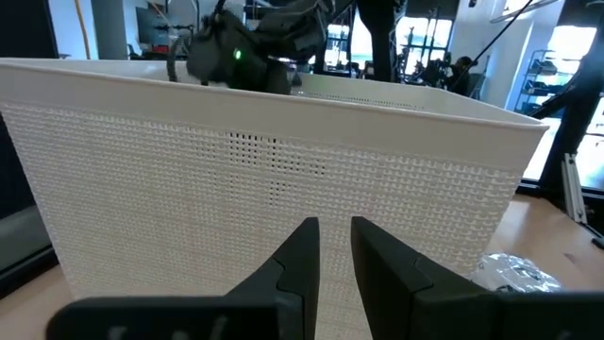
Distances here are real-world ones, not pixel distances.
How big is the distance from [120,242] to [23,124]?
0.362 feet

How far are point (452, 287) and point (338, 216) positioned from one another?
0.143 meters

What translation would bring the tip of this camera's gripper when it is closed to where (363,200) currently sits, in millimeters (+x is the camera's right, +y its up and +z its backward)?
(27, 2, -84)

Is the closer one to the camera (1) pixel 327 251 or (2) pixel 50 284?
(1) pixel 327 251

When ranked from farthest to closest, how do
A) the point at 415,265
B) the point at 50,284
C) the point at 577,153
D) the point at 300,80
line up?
the point at 577,153
the point at 300,80
the point at 50,284
the point at 415,265

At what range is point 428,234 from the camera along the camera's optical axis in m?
0.196

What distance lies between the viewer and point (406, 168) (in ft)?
0.589

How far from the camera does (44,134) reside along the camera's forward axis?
0.217m

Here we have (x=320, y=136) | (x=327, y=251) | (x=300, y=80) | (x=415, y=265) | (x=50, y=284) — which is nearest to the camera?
(x=415, y=265)

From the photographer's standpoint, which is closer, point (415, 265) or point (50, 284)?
point (415, 265)

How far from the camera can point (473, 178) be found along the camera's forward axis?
0.573ft

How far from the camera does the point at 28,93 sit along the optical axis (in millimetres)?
205

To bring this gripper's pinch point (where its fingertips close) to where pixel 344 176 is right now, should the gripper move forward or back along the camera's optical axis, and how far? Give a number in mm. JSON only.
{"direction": "forward", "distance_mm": 79}

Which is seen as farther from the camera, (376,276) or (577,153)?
(577,153)

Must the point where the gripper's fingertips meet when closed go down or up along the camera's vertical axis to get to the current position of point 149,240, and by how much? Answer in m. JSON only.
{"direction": "down", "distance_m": 0.035}

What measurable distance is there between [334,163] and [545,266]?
44.5cm

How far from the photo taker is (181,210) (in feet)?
0.734

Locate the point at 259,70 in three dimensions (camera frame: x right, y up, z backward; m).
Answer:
(-0.049, 0.112, -0.332)

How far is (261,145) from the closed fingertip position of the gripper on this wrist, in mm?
96

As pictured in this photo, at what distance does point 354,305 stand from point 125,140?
204 millimetres

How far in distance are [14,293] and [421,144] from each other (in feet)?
1.342

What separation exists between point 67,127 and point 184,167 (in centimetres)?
8.9

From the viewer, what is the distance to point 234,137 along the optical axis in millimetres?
190

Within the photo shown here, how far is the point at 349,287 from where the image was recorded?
0.227m

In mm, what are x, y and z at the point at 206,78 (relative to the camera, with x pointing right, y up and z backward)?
(-105, 101, -326)

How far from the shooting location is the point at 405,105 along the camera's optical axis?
0.433m

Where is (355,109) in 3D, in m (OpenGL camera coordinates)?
(0.028, 0.035, -0.169)
